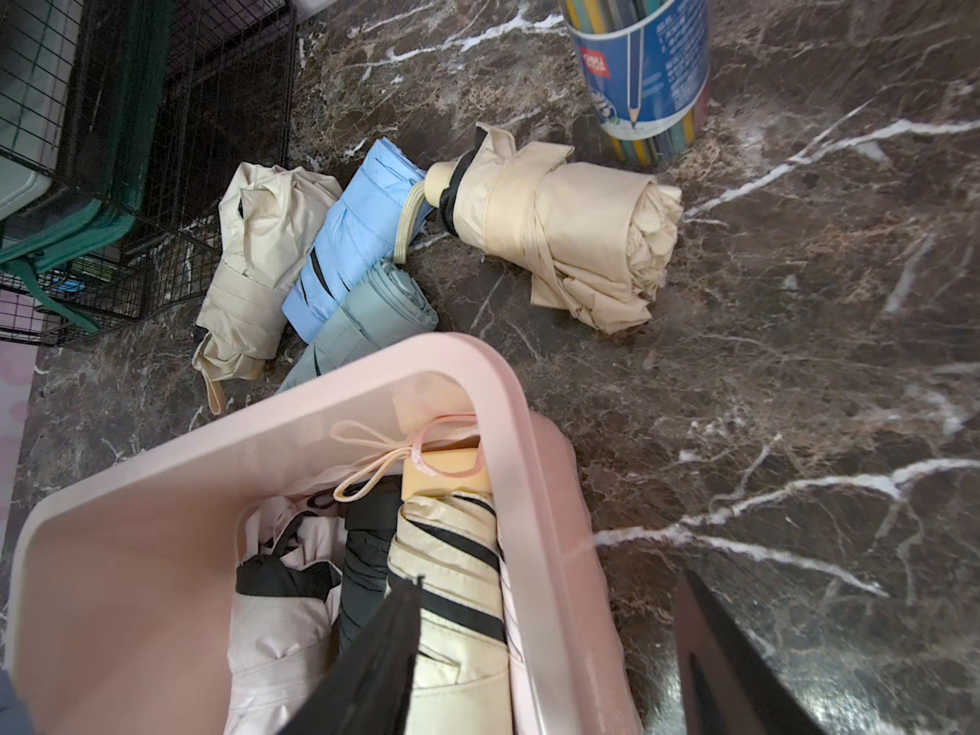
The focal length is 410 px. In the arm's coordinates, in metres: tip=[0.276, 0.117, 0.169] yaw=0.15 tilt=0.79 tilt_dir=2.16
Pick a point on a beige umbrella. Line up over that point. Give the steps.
Beige umbrella: at (579, 220)
Where the gripper would land: (565, 591)
Offset right in the image ≈ -0.015 m (measured parallel to the ground, though from here the point appears right of the landing spot)
Offset up in the image ≈ 0.149 m
Image right, in the arm's axes = (cos(yaw), sin(yaw)) = (cos(0.15), sin(0.15)) = (0.989, 0.149)
Image up, in the arm's axes = (-sin(yaw), cos(yaw)) = (-0.149, 0.989)
Move = offset right · image right + offset up · image up = -0.015 · (0.989, 0.149) + 0.149 · (-0.149, 0.989) = (-0.037, 0.145) m
Goal = tip + move = (0.276, 0.117) + (-0.037, 0.145) = (0.239, 0.262) m
Distance to move = √((-0.037)² + 0.145²) = 0.150 m
Lined up before the move (within 0.02 m)? 0.150 ≥ 0.02, so no
